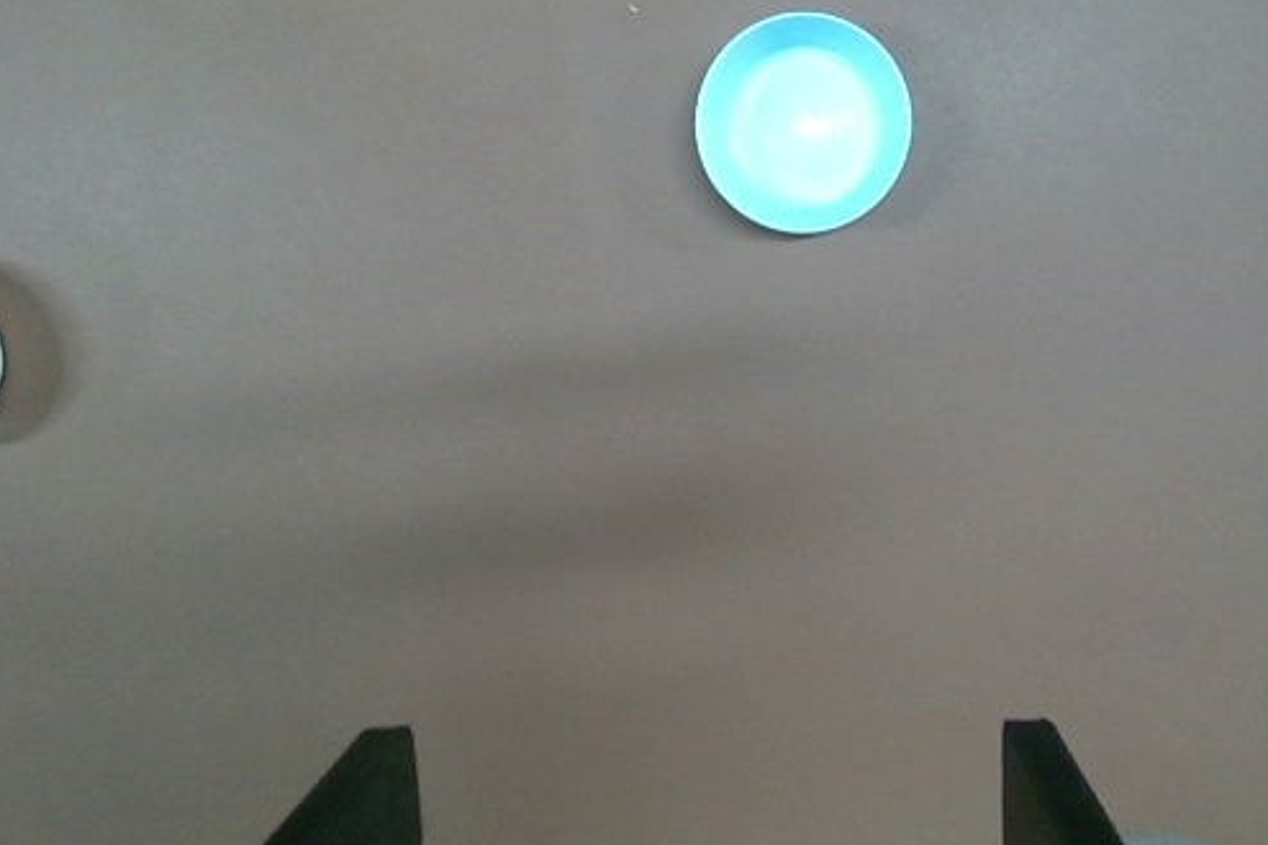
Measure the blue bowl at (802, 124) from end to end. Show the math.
Physical size ≈ 12.5 cm
Endpoints: (803, 14), (803, 235)
Size in the image = 235 − 14 = 221 px
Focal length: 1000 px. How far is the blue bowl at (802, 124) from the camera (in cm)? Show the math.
Depth = focal length × physical size / size in the image = 1000 × 12.5 / 221 = 56.6 cm
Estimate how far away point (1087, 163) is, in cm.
58.8
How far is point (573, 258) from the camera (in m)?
0.612
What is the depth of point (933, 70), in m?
0.582
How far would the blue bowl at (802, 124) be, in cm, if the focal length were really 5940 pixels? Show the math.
Depth = focal length × physical size / size in the image = 5940 × 12.5 / 221 = 336.0 cm
